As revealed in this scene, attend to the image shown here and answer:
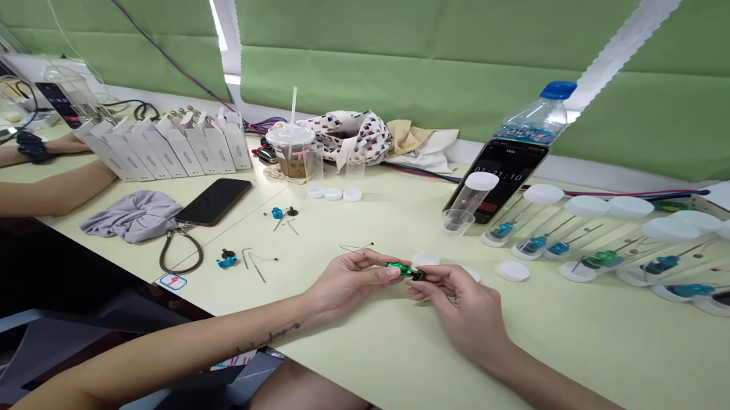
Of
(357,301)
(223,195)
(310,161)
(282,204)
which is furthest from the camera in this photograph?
(223,195)

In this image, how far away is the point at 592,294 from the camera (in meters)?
0.348

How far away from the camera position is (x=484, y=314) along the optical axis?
0.761ft

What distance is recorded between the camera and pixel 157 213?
382mm

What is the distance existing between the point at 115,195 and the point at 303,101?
508mm

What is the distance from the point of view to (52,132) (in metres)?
0.682

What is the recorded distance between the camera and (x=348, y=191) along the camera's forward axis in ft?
1.582

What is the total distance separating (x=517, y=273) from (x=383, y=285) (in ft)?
0.600

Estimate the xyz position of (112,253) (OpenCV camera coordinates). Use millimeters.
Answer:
(-395, 96, 320)

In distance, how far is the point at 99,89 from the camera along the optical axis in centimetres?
87.4

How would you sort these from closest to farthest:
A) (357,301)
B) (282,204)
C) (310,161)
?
(357,301), (282,204), (310,161)

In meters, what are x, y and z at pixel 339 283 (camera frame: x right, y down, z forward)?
(-0.028, 0.114, 0.259)

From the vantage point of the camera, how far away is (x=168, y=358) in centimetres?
18.1

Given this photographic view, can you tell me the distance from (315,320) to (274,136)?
0.416 metres

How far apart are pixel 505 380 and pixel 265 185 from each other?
20.18 inches

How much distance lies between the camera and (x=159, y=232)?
1.165ft

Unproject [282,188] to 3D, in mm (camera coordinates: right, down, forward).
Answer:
(-171, -44, 497)

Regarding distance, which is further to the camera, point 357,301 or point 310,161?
point 310,161

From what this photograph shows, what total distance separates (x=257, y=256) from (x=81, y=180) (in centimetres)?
43.3

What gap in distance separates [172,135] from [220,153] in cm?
8.9

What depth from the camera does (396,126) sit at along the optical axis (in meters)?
0.577

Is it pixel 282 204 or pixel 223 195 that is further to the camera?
pixel 223 195

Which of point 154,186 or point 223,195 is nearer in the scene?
point 154,186
